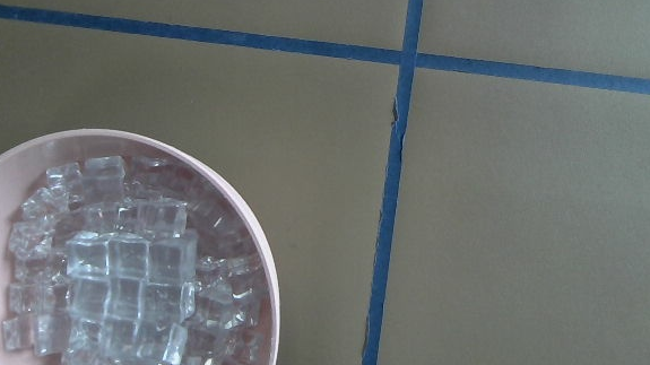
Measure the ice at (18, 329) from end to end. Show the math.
Actual span: about 2.0 cm
Endpoints: (18, 316), (20, 348)
Span in pixels = sqrt((20 - 18)^2 + (348 - 316)^2) = 32 px
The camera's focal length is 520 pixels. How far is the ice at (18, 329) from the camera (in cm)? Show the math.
Distance from the camera = focal length * actual span / span in pixels = 520 * 2.0 / 32 = 32.5 cm
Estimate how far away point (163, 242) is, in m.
0.315
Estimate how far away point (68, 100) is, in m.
0.382
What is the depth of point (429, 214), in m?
0.363
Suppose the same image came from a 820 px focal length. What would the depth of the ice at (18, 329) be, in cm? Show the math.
Distance from the camera = focal length * actual span / span in pixels = 820 * 2.0 / 32 = 51.2 cm
